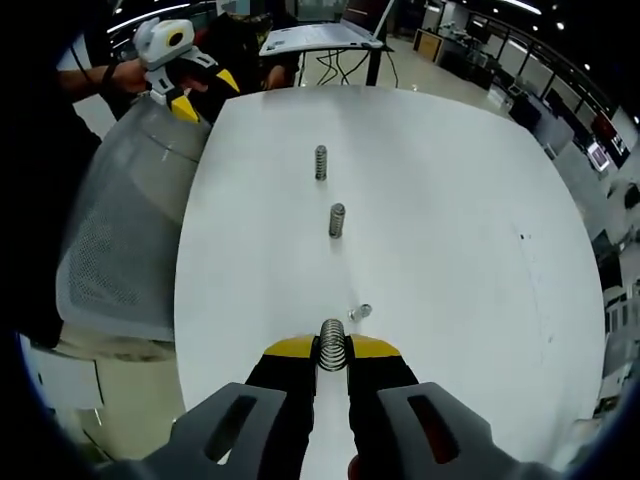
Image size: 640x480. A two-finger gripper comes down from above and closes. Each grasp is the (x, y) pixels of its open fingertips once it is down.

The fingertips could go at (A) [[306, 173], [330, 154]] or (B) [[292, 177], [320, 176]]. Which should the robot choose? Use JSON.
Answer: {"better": "A", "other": "misses"}

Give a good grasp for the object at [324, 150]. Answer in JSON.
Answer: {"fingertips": [[307, 164], [334, 164]]}

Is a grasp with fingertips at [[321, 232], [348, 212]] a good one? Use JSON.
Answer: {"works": true}

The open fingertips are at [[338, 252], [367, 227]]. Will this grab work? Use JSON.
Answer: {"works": false, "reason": "misses"}

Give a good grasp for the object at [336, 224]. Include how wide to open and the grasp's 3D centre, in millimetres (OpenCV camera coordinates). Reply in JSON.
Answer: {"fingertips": [[321, 221], [352, 225]], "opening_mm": 36, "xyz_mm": [10, -24, 239]}

